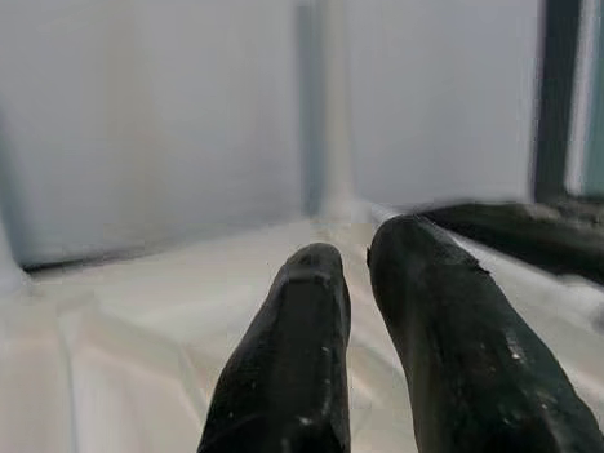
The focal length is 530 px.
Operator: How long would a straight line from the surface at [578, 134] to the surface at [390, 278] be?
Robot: 34.9 inches
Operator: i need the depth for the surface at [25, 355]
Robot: 15.0 inches
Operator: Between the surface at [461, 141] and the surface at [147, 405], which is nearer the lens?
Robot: the surface at [147, 405]
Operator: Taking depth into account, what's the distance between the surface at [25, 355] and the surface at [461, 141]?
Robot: 25.2 inches
